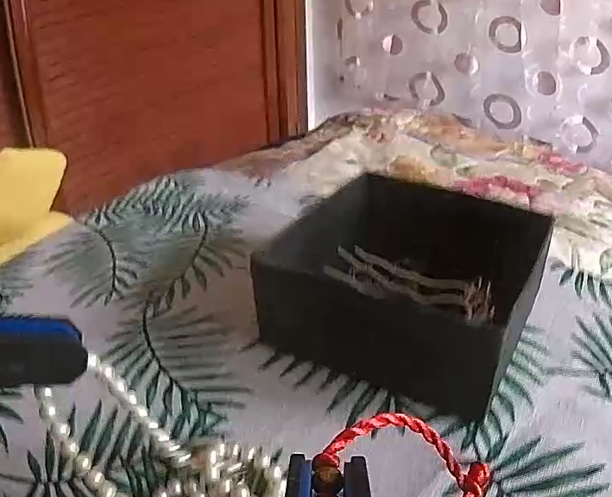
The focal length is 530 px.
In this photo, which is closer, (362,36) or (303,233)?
(303,233)

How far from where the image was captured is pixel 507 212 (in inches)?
11.89

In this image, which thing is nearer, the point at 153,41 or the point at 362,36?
the point at 153,41

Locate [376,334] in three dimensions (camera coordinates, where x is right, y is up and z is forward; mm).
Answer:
(32, -39, 238)

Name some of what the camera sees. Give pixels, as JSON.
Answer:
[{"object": "red cord bracelet", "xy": [398, 427]}]

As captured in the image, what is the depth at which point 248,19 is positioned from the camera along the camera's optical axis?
1.273 m

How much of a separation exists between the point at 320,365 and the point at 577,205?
41.15 inches

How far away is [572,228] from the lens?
1001mm

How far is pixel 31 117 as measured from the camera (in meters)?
0.852

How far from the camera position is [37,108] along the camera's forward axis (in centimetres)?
85.7

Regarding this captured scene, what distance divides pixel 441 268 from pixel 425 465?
150 mm

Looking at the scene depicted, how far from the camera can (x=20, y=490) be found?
0.206 meters

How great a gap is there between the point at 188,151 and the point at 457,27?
130.4cm

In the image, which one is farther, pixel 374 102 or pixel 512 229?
pixel 374 102

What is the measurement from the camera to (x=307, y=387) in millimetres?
258

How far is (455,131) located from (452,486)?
131.3 centimetres

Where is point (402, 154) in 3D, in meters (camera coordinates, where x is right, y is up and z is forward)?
(0.236, 0.236, 1.294)

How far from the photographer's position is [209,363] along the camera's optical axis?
0.278 m
